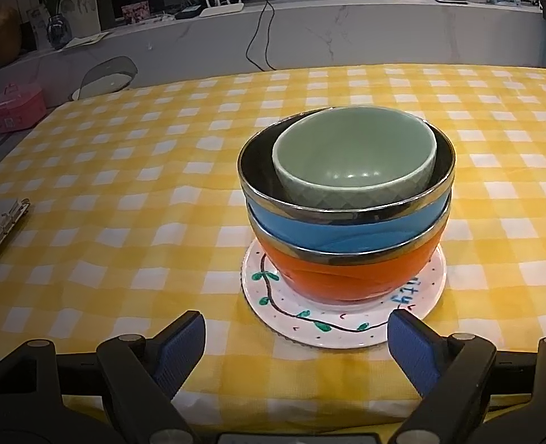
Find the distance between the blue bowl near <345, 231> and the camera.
about 200 mm

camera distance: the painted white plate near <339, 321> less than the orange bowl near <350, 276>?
nope

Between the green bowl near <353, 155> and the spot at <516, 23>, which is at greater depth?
the spot at <516, 23>

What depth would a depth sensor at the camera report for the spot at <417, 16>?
about 1536 mm

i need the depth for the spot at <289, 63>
about 1738 mm

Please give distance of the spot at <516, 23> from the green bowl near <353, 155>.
about 1764 mm

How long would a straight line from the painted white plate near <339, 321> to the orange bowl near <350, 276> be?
about 56 mm

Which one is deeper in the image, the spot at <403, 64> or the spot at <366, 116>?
the spot at <403, 64>

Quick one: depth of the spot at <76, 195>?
about 453 mm

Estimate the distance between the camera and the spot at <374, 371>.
about 241 mm

